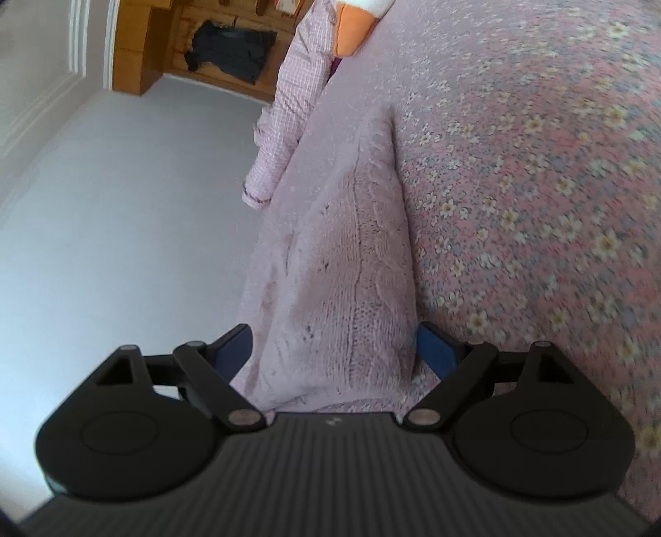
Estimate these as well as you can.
Give me the range from the camera to pixel (205, 291). (in centimeters) Reply in plain English.
Looking through the camera, pixel (205, 291) is about 201.8 centimetres away.
At which pixel can you see the bedspread, and how far away, in centimeters?
(537, 174), 10.2 centimetres
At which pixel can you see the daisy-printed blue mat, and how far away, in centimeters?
No daisy-printed blue mat in view, so I can't say.
